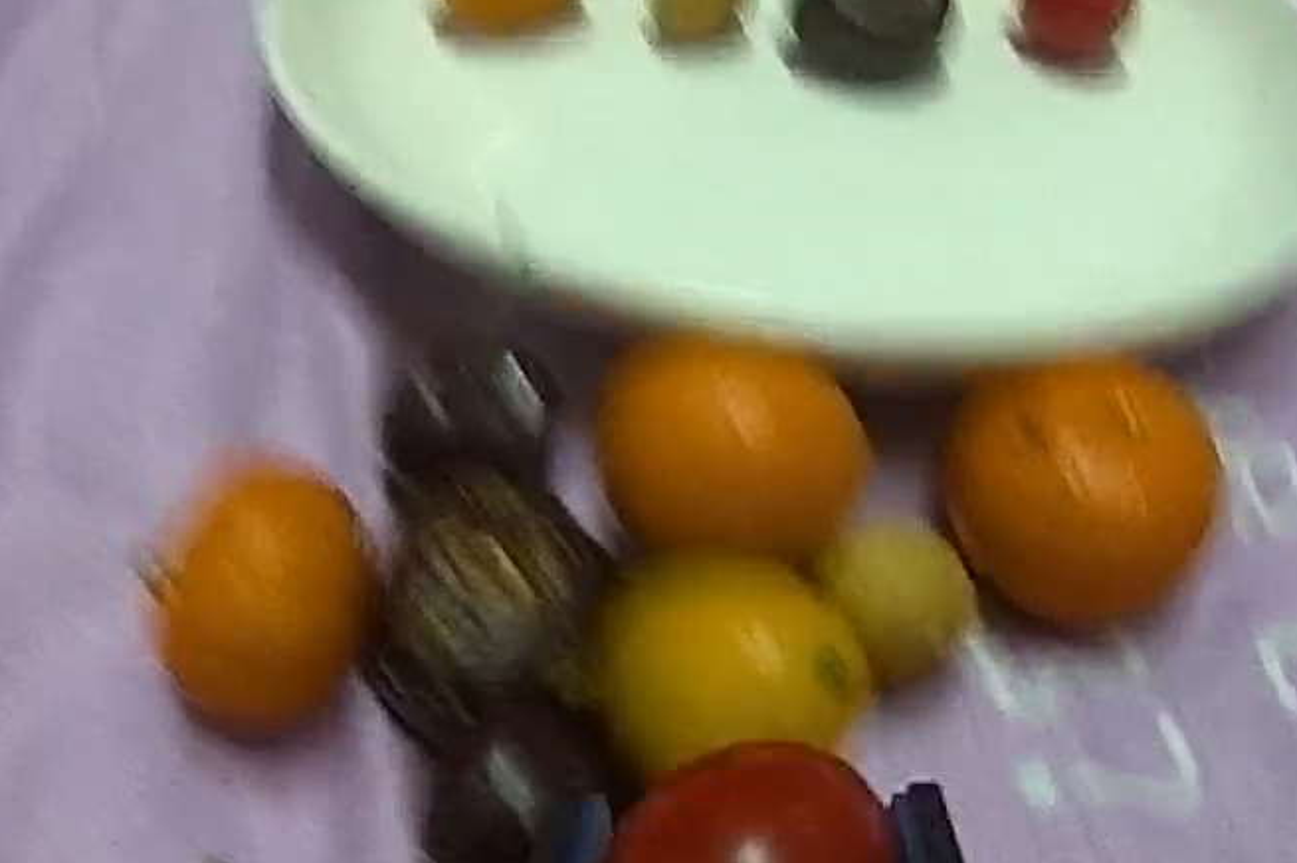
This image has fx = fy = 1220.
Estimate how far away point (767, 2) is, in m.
0.294
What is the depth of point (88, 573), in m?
0.180
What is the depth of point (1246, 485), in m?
0.216
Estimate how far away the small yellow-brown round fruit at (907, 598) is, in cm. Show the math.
Actual size ≈ 2.3 cm
Edge pixels: (860, 524), (945, 658)
Apparent size = sqrt((945 - 860)^2 + (658 - 524)^2) = 159 px
Distance = focal length * actual size / apparent size = 1220 * 2.3 / 159 = 17.6 cm
